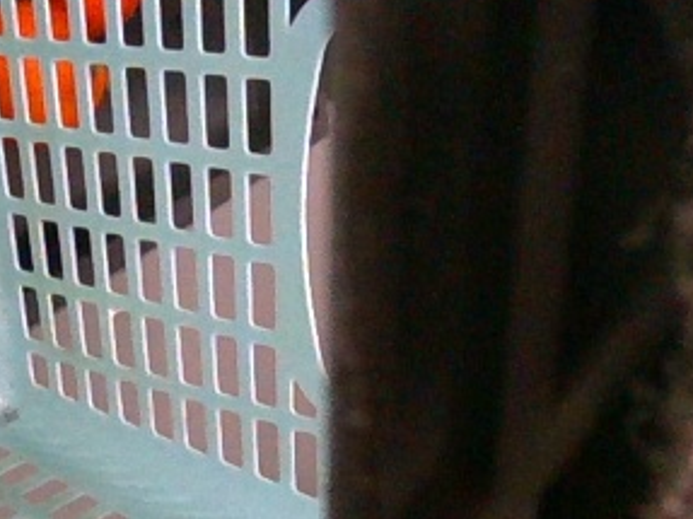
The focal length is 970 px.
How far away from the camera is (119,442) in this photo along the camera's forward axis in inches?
13.40

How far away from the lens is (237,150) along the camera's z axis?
0.278m

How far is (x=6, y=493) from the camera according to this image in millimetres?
327

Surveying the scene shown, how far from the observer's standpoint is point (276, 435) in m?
0.308

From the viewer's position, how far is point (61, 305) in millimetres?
343

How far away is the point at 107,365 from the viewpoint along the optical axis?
13.25 inches

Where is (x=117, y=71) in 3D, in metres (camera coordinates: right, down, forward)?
(-0.069, -0.056, 0.296)

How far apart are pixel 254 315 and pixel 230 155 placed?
5.0 centimetres

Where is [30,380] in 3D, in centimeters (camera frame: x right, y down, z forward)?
(-11.8, 4.5, 35.6)

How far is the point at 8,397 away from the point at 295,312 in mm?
143

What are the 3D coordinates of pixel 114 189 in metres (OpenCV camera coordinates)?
(-0.074, -0.022, 0.313)

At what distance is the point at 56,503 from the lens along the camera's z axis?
1.061ft

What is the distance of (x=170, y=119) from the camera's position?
30.4cm

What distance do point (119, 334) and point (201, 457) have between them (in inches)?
2.04

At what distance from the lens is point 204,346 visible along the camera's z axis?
31.1cm

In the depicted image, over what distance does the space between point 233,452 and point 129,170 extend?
0.097 m

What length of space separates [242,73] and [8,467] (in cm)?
17.4
